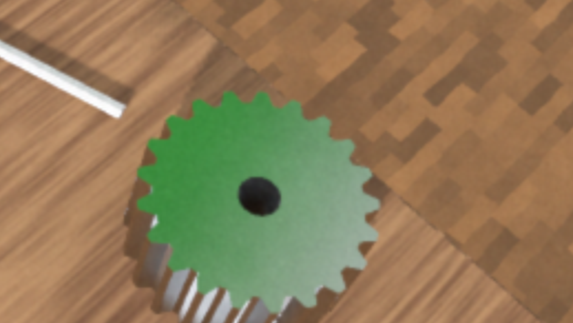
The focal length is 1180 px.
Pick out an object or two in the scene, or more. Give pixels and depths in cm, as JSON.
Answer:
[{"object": "gear", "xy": [235, 248], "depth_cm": 23.3}]

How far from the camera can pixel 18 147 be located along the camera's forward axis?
0.257 m

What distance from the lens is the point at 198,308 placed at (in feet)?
0.761

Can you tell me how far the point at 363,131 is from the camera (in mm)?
1056

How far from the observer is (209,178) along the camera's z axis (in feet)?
0.784

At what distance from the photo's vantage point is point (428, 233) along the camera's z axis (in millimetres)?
272
